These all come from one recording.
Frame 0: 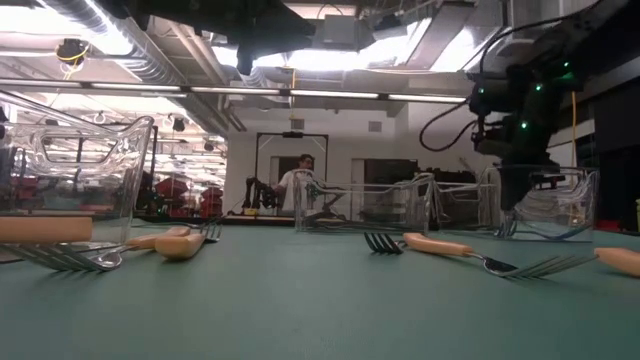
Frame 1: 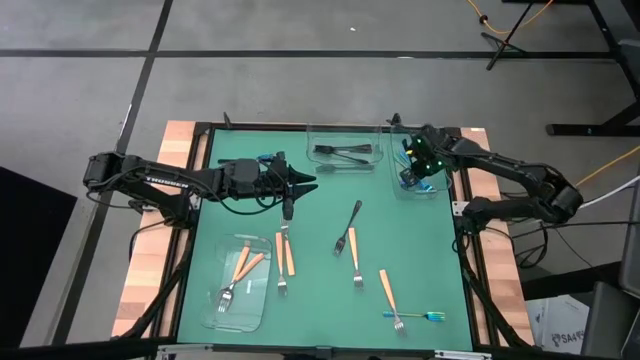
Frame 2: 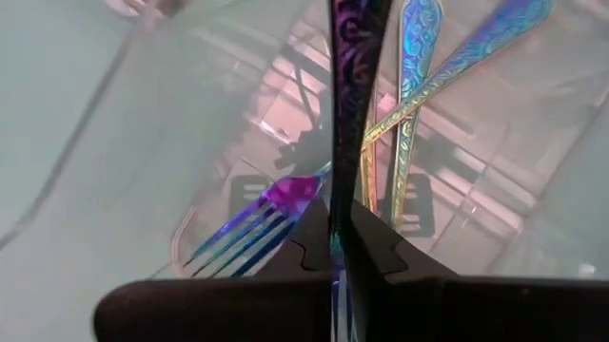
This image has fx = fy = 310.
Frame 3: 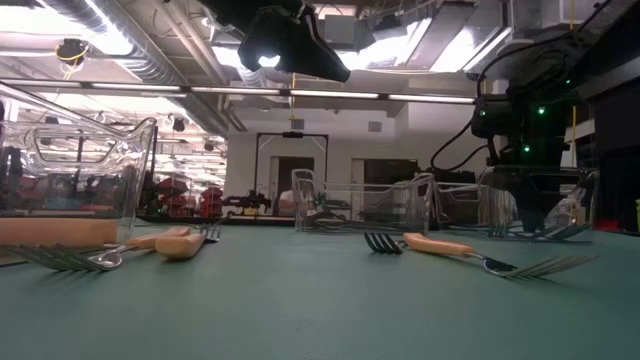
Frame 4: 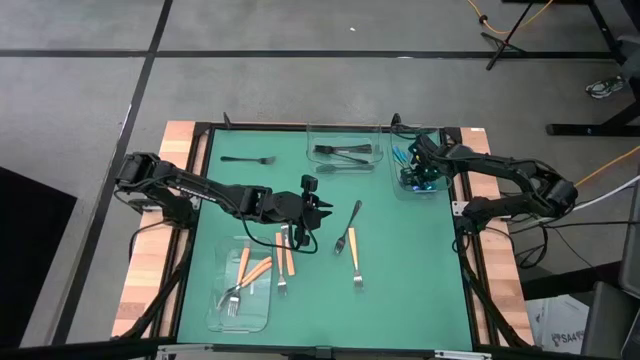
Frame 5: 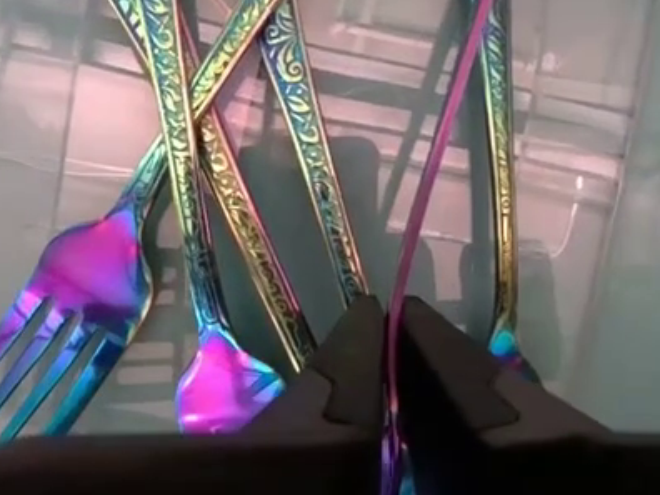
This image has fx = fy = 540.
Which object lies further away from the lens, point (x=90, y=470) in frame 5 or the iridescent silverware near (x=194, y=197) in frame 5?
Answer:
the iridescent silverware near (x=194, y=197) in frame 5
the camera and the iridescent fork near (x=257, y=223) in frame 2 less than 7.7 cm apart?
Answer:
no
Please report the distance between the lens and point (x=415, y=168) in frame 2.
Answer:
15.2 cm
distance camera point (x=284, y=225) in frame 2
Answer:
15.4 cm
